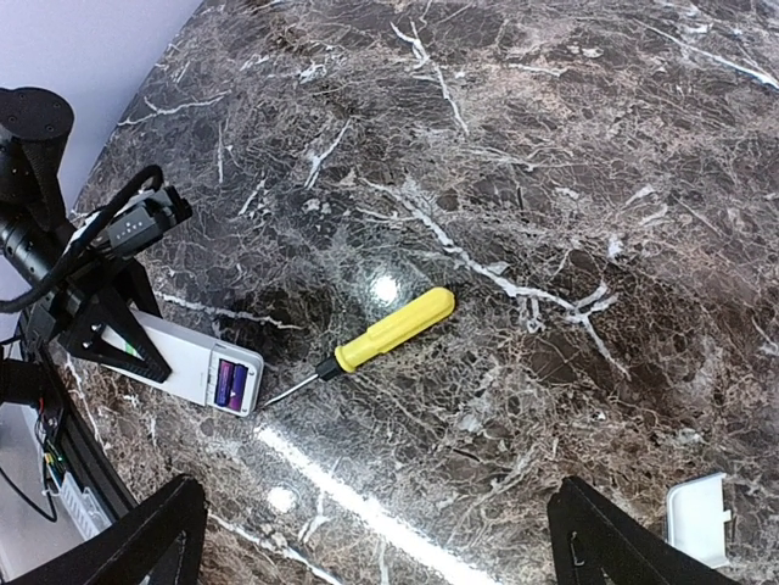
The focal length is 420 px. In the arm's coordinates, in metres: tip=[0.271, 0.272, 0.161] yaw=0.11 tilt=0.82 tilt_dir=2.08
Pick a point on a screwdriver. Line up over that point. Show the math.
Screwdriver: at (429, 310)
Spot straight below the gripper: (481, 452)
Offset right in the image ≈ -0.025 m
Offset up in the image ≈ 0.085 m
Image right, in the arm's axes = (cos(yaw), sin(yaw)) = (cos(0.11), sin(0.11)) = (0.994, 0.110)
Image up, in the arm's axes = (-sin(yaw), cos(yaw)) = (-0.110, 0.994)
Move = offset right · image right + offset up · image up = -0.025 · (0.994, 0.110) + 0.085 · (-0.110, 0.994) = (-0.034, 0.082) m
Goal = tip + move = (0.271, 0.272) + (-0.034, 0.082) = (0.237, 0.354) m
Length of the move = √((-0.034)² + 0.082²) = 0.089 m
Already lined up (within 0.02 m)? 0.089 ≥ 0.02, so no
